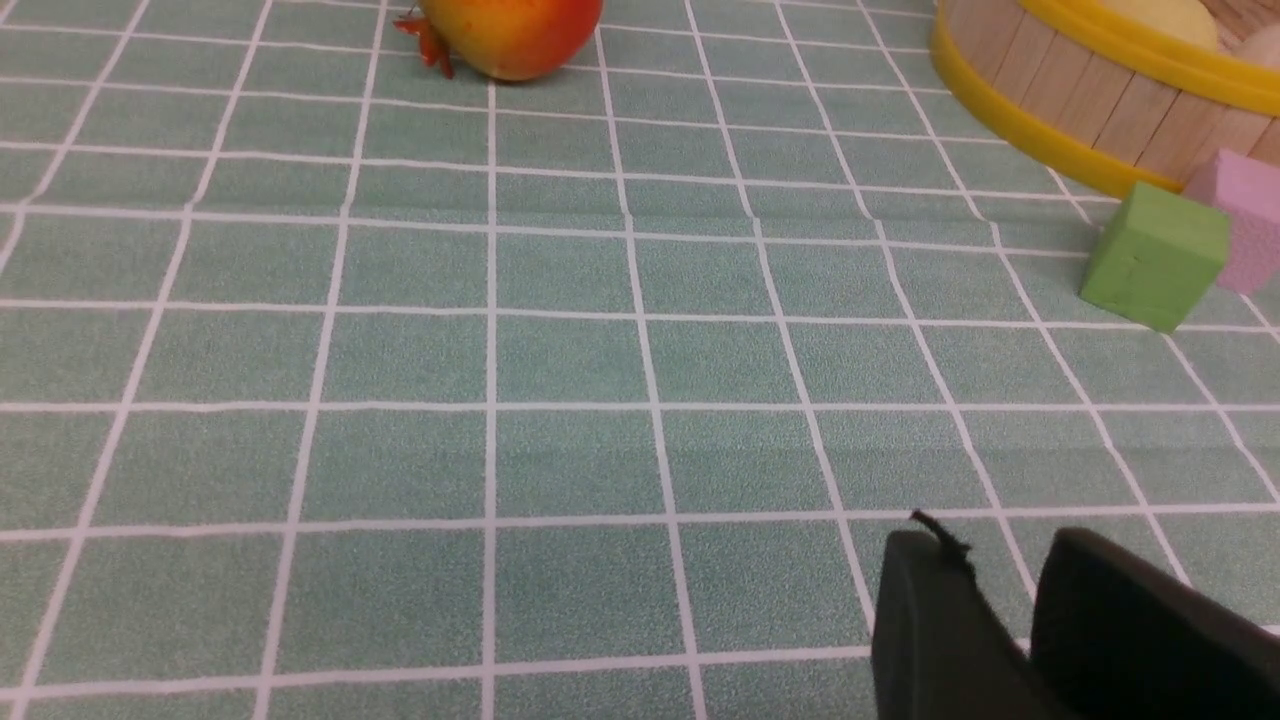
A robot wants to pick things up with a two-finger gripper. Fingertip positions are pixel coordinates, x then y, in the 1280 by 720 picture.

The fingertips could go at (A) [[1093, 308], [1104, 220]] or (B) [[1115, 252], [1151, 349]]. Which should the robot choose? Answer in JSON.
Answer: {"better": "A", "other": "finger_hits_object"}

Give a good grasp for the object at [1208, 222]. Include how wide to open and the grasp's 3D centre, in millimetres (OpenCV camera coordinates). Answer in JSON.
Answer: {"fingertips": [[1059, 244], [1217, 311]], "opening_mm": 57, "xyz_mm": [177, -34, 327]}

